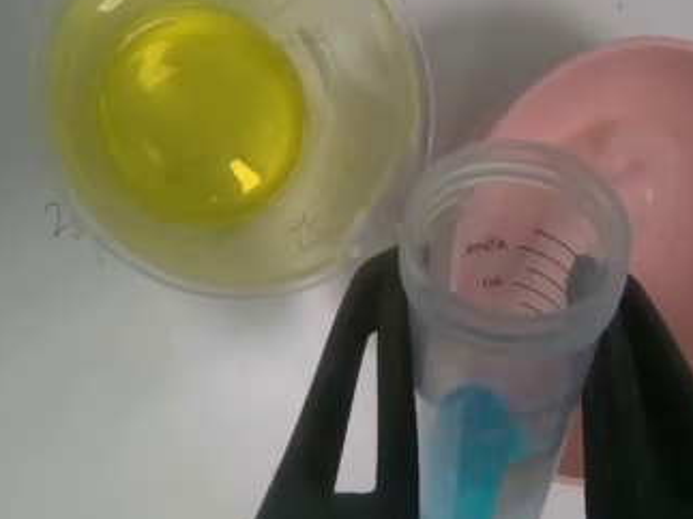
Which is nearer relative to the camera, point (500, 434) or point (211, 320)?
point (500, 434)

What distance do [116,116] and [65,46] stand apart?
25 millimetres

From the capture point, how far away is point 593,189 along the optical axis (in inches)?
4.35

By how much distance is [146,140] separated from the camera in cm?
24.1

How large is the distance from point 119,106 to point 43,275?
6.1 centimetres

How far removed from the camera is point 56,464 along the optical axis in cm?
25.2

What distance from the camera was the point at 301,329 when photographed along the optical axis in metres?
0.269

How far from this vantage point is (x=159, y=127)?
24.2 centimetres

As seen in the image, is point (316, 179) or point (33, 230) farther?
point (316, 179)

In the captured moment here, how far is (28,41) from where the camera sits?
231 millimetres

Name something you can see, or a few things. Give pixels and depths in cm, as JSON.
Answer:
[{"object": "tube", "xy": [494, 419], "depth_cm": 10.8}]

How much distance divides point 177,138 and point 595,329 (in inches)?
7.08

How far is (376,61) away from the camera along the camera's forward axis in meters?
0.260

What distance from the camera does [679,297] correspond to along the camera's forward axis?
0.275 metres

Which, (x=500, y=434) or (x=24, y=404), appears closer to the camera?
(x=500, y=434)

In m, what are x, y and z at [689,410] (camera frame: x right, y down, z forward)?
(0.044, 0.019, 0.083)

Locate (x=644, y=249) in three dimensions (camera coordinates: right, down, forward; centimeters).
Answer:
(12.4, -0.4, 27.7)
